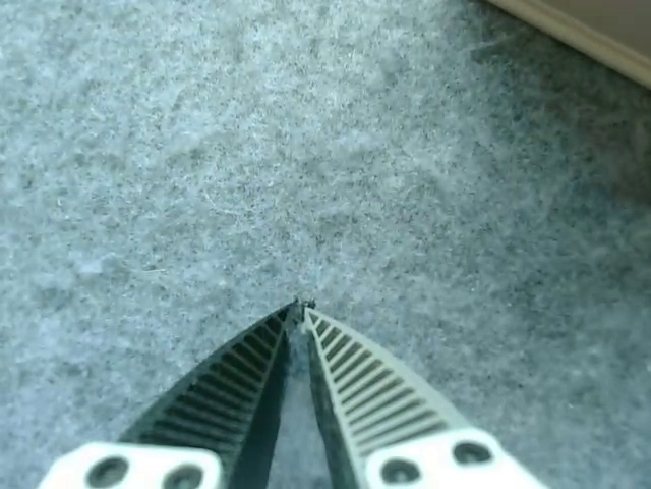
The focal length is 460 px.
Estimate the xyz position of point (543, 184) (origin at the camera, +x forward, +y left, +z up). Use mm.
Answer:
(138, -65, 18)

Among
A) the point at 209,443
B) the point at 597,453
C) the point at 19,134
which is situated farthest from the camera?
the point at 19,134

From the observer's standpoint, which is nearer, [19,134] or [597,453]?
[597,453]

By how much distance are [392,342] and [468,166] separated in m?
0.058

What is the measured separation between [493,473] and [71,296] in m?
0.129

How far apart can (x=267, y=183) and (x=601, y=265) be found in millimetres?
102

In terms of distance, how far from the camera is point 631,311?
132mm

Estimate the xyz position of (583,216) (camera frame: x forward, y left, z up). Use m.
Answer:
(0.136, -0.076, 0.008)

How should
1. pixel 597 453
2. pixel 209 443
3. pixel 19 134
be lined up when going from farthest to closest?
pixel 19 134
pixel 597 453
pixel 209 443

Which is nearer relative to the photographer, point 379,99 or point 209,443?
point 209,443

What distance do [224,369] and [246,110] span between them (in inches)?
3.28

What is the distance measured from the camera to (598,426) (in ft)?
0.426

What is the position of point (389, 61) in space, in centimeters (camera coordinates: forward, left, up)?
(14.5, -2.0, 5.7)

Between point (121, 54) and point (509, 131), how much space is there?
126 millimetres

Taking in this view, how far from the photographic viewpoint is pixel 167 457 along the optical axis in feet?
0.236

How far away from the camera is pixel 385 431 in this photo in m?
0.083

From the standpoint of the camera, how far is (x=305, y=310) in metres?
0.136

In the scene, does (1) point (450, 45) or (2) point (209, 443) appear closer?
(2) point (209, 443)

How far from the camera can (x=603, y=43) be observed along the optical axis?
137 mm

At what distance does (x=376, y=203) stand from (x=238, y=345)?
6.0 cm

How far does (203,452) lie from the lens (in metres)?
0.074

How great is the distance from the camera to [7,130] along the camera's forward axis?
0.151 meters

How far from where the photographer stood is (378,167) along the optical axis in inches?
5.58
